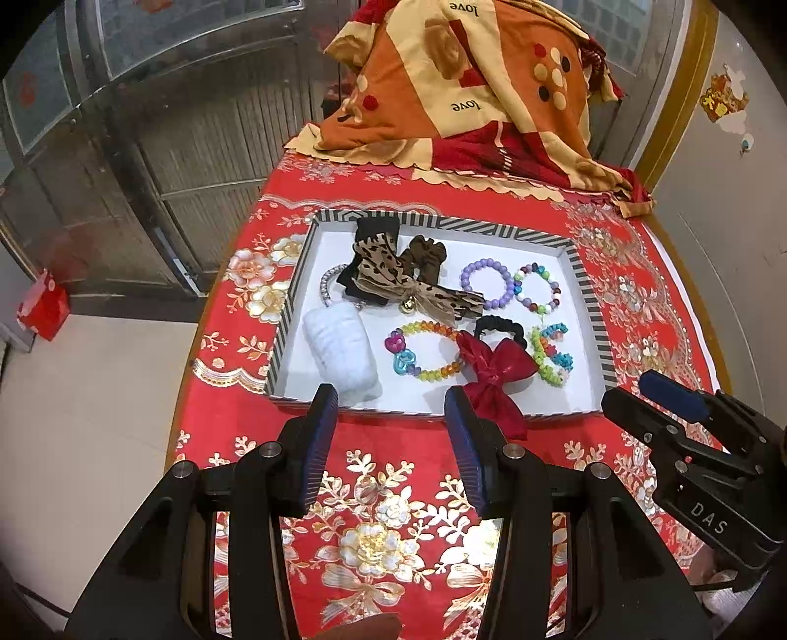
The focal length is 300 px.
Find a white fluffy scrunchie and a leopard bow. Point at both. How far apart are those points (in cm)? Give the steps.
White fluffy scrunchie: at (337, 338), depth ≈ 24.7 cm
Leopard bow: at (383, 276), depth ≈ 28.4 cm
Difference across the image ≈ 6.8 cm
Depth difference = 28.4 - 24.7 = 3.7 cm
Total distance = √(difference across the image² + depth difference²) = √(6.8² + 3.7²) = 7.7 cm
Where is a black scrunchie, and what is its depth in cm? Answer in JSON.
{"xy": [487, 323], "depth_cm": 28.8}
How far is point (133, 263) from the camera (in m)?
1.002
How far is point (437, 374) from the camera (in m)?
0.270
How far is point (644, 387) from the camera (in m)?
0.144
